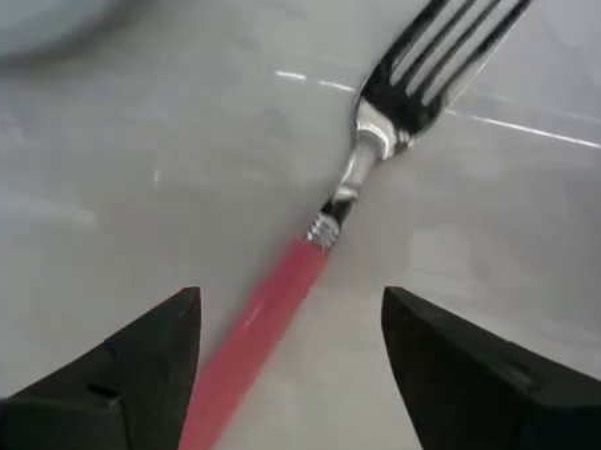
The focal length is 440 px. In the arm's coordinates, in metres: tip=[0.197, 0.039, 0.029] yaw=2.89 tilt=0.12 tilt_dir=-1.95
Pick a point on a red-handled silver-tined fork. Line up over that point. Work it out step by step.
Red-handled silver-tined fork: at (296, 272)
Where the gripper would land: (289, 267)
Error right in the picture ≈ 0.003 m
Error up in the picture ≈ -0.002 m
Picture right, in the arm's axes = (cos(yaw), sin(yaw)) = (cos(2.89), sin(2.89)) = (-0.969, 0.249)
Picture up, in the arm's axes = (-sin(yaw), cos(yaw)) = (-0.249, -0.969)
Move = error right * picture right + error up * picture up = 0.003 * (-0.969, 0.249) + (-0.002) * (-0.249, -0.969) = (-0.002, 0.003) m
Goal = tip + move = (0.197, 0.039) + (-0.002, 0.003) = (0.195, 0.042) m
Length of the move = sqrt((-0.002)^2 + 0.003^2) = 0.004 m
Lined up before the move (within 0.02 m)? 0.004 < 0.02, so yes
